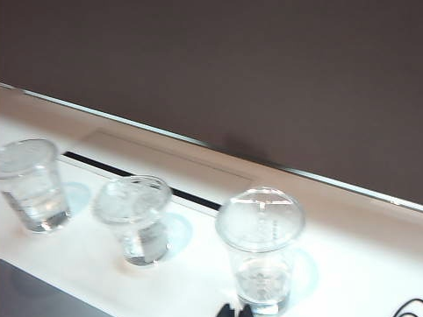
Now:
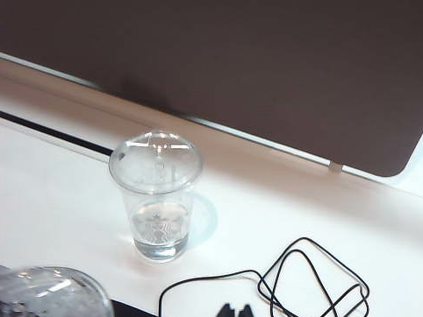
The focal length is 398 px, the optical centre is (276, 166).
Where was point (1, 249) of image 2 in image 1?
[119, 301]
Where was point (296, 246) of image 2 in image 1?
[408, 309]
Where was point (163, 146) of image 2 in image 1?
[266, 202]
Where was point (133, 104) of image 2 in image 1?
[235, 158]
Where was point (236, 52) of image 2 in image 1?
[333, 103]
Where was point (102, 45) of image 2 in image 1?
[208, 106]
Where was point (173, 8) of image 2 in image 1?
[272, 67]
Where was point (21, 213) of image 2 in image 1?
[137, 266]
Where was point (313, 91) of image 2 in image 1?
[417, 137]
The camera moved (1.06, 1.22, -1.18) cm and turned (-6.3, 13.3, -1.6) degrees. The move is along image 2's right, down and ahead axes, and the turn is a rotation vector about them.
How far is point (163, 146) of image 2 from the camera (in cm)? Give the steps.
In image 1: (266, 202)
Lens distortion: small
With the camera's turn undone = (266, 202) rotated by (6.3, -13.3, 1.6) degrees = (171, 157)
Parallax in y = 157 - 146 = 11 px
Pixels from centre = 157 - 166 = -9 px
Depth = (focal length × move down - pixels from centre × move ahead) / parallax = (398 × 1.22 - (-9) × (-1.18)) / 11 = (485.56 - 10.62) / 11 = 474.94 / 11 = 43.2 cm
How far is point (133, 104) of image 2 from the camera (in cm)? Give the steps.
In image 1: (235, 158)
Lens distortion: small
With the camera's turn undone = (235, 158) rotated by (6.3, -13.3, 1.6) degrees = (138, 110)
Parallax in y = 110 - 104 = 6 px, too small to triangulate
Estimated depth ≈ 72.5 cm
